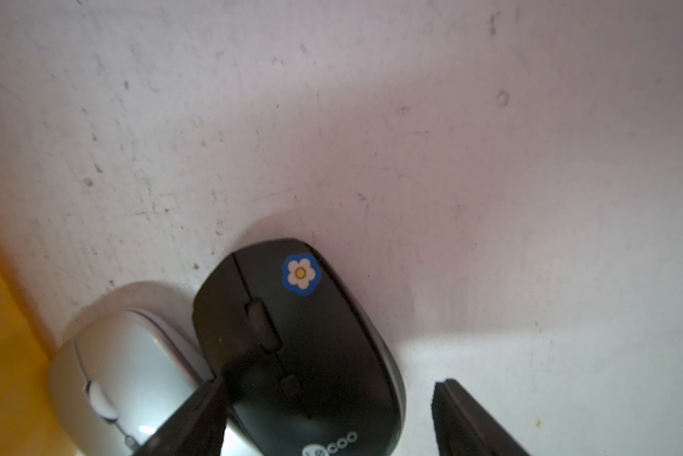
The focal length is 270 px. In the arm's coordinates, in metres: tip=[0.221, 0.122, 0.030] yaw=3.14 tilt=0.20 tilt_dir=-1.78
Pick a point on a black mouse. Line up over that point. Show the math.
Black mouse: at (290, 341)
Where the gripper would land: (338, 396)
Error right in the picture ≈ -0.016 m
Error up in the picture ≈ 0.022 m
Picture right, in the arm's axes = (cos(yaw), sin(yaw)) = (cos(3.14), sin(3.14)) = (-1.000, 0.002)
Picture up, in the arm's axes = (-sin(yaw), cos(yaw)) = (-0.002, -1.000)
Move = error right × picture right + error up × picture up = -0.016 × (-1.000, 0.002) + 0.022 × (-0.002, -1.000) = (0.016, -0.022) m
New position = tip + move = (0.221, 0.122) + (0.016, -0.022) = (0.237, 0.100) m
Distance to move = √(0.016² + (-0.022)²) = 0.027 m
Lined up before moving (within 0.02 m)? 0.027 ≥ 0.02, so no
